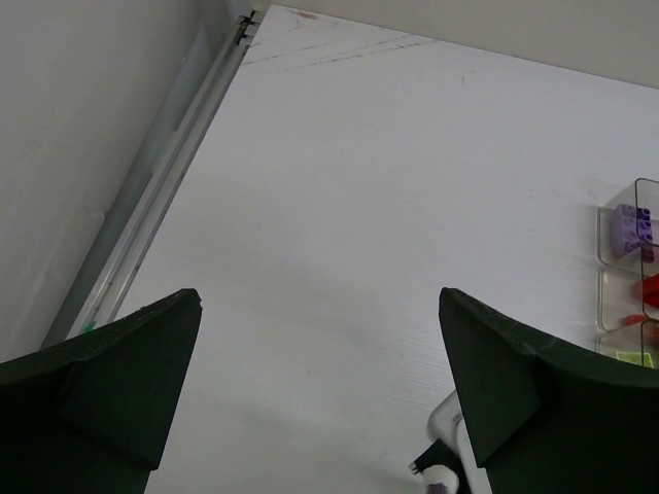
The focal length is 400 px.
Could you estimate how far the spot at pixel x=618, y=371 is from the camera (centimetres)? Digits only. Answer: 7.1
Tell me by how much the spot at pixel x=473, y=31 is farther from the camera than the spot at pixel x=12, y=134. Use centimetres. Digits only. Answer: 19.6
how about the spot at pixel x=370, y=184, is it farther than 96 cm from the camera
Yes or no? Answer: no
